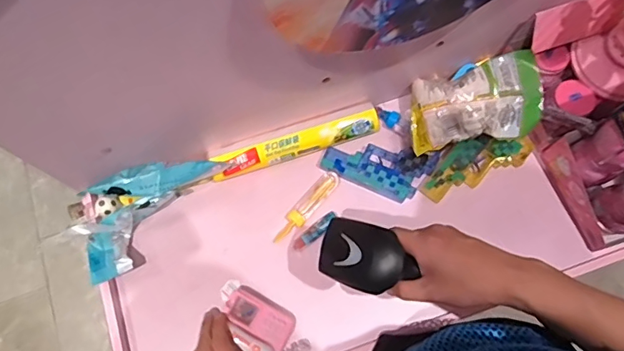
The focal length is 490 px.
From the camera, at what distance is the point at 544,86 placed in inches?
27.38

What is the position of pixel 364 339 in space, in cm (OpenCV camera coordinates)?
(7.1, 22.3, 66.7)

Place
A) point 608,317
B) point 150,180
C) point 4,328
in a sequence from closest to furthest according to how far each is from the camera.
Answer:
point 608,317
point 150,180
point 4,328

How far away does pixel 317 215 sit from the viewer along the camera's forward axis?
2.302 ft

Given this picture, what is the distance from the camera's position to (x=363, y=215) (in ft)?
2.349

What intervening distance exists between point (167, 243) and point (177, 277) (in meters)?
0.050

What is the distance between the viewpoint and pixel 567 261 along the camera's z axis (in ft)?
2.315

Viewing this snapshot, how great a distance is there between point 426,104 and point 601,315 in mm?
349

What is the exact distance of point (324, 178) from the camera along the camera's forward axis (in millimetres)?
714

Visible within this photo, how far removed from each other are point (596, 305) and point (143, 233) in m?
0.557

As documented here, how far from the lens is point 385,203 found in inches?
28.06

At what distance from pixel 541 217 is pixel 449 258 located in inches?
12.27

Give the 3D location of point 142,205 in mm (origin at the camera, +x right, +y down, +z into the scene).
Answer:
(-231, 40, 656)

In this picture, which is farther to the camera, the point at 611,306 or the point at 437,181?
the point at 437,181

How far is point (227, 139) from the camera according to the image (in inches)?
27.58

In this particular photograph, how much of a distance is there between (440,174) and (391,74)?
6.43 inches

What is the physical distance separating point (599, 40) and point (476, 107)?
0.197m

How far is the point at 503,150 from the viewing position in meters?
0.712

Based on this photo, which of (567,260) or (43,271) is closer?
(567,260)

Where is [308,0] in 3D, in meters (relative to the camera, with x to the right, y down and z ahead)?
(-0.003, -0.141, 0.388)

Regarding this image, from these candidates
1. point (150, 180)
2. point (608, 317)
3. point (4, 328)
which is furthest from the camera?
point (4, 328)

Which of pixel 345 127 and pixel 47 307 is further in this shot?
pixel 47 307

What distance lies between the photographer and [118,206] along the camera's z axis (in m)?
0.689
